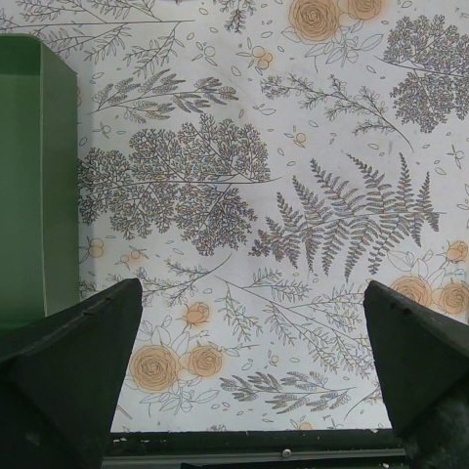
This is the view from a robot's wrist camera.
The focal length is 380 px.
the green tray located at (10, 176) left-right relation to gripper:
Left.
